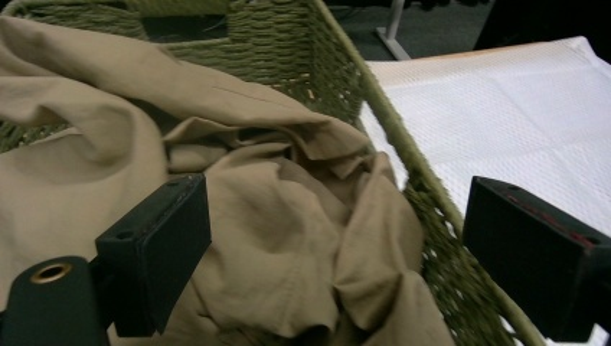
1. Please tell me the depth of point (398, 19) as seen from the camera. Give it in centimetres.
Approximately 163.6 cm.
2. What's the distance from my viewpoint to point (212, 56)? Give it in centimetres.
Approximately 33.0 cm.
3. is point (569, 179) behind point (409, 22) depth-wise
Nope.
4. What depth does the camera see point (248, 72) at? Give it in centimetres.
Approximately 35.3 cm.
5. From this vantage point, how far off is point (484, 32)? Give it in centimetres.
Approximately 133.2 cm.
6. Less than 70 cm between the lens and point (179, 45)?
Yep.
